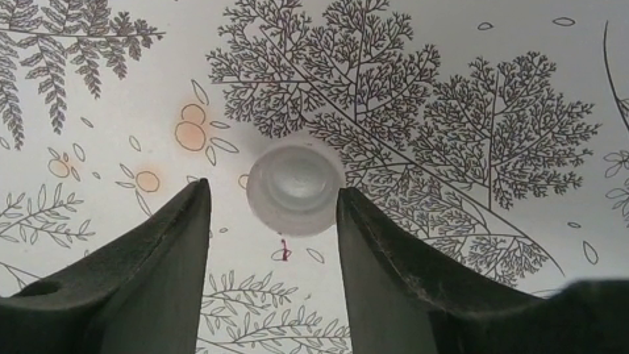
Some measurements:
1. Could you estimate how far the loose white cap at <294, 190> is from the camera? (in centimetres)
17.4 centimeters.
2. How far sideways must you move the gripper to be aligned with the loose white cap at <294, 190>? (in centimetres)
0.7 centimeters right.
